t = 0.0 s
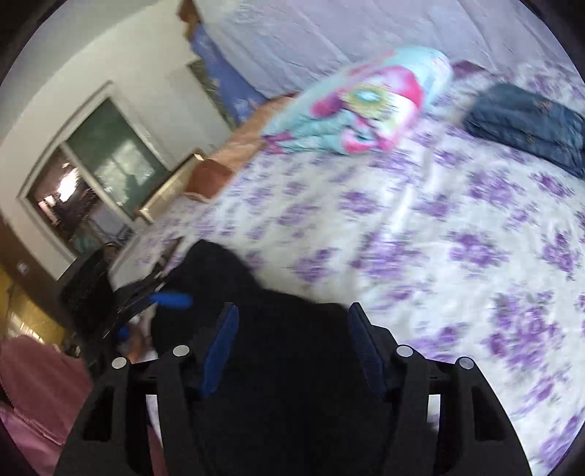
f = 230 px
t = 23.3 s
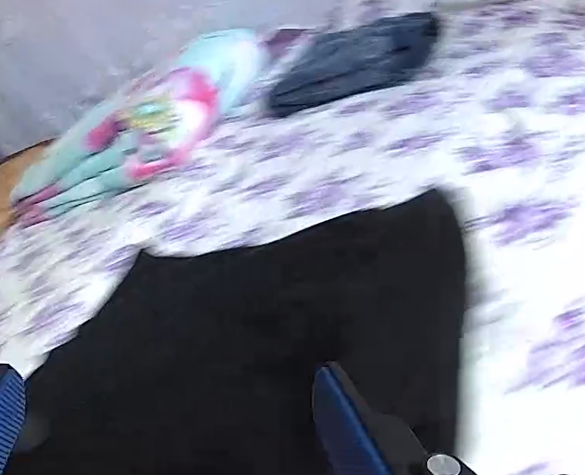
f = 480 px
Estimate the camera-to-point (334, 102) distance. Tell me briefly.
That's 614 mm.

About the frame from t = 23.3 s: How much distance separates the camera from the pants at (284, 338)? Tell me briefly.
245 mm.

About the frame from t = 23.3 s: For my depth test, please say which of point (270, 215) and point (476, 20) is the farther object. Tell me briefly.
Point (476, 20) is deeper.

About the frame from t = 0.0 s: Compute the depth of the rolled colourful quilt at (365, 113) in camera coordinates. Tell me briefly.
The rolled colourful quilt at (365, 113) sits about 296 mm away.

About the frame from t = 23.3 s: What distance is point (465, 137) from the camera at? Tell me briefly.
Its depth is about 375 mm.

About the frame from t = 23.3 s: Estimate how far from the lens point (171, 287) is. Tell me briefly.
About 339 mm.

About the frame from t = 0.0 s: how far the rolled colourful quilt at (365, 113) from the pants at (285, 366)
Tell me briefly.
The distance is about 357 mm.

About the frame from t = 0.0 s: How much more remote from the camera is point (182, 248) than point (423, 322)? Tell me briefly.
The gap is 338 mm.

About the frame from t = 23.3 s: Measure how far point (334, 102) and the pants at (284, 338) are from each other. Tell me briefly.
Just about 438 mm.

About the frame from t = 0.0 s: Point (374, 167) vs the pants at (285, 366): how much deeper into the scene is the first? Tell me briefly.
121 mm farther.

